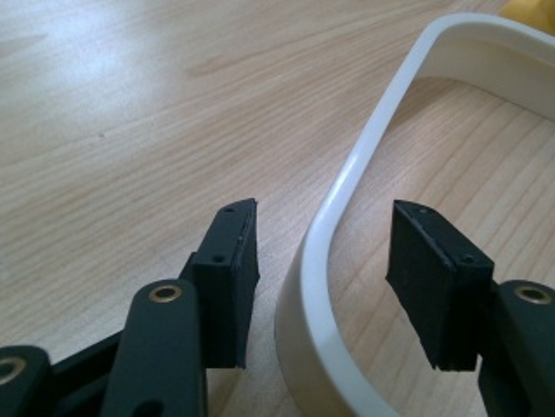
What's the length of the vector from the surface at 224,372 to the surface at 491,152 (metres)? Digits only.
0.139
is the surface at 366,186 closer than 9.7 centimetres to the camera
No
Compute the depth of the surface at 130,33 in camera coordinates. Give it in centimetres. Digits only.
17.0
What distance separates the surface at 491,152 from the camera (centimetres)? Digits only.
15.9
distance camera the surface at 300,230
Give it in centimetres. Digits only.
12.8
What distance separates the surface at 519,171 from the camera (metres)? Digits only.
0.155
